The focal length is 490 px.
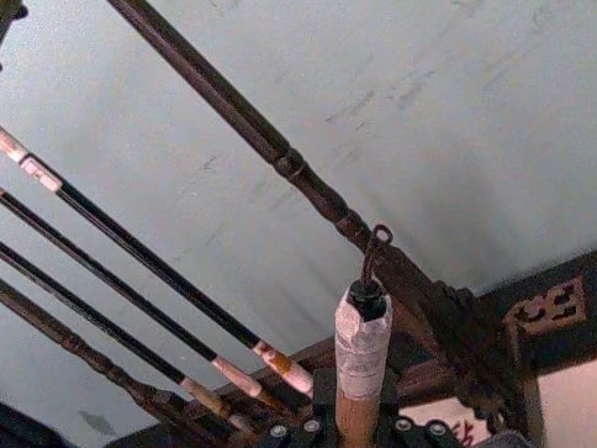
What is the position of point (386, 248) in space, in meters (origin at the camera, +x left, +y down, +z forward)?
(-0.043, 0.012, 0.233)

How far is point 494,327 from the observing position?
282 millimetres

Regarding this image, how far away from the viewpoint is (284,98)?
32.8 centimetres

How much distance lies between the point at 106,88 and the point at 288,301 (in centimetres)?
24.0

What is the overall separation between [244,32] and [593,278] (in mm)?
275

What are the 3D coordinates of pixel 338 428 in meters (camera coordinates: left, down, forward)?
(-0.013, 0.063, 0.148)

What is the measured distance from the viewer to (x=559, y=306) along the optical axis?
0.306m

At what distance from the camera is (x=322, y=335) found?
485 millimetres

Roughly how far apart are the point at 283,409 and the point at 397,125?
0.208m

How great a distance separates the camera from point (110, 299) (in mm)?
563

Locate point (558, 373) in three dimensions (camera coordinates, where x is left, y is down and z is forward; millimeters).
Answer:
(-153, 88, 275)

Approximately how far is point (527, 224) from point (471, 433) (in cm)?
14.6

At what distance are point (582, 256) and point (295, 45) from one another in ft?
0.794

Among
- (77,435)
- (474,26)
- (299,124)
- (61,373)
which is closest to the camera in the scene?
(474,26)

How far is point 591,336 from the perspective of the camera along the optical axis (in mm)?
275

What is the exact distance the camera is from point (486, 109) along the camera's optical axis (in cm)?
29.0

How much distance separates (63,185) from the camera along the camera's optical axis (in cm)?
25.1

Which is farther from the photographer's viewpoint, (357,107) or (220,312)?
(357,107)

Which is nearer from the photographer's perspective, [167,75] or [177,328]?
[177,328]

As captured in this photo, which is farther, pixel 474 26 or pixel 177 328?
pixel 177 328

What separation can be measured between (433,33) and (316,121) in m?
0.096

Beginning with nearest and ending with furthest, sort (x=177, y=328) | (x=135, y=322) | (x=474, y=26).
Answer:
1. (x=474, y=26)
2. (x=177, y=328)
3. (x=135, y=322)

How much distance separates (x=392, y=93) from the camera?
30.2 cm
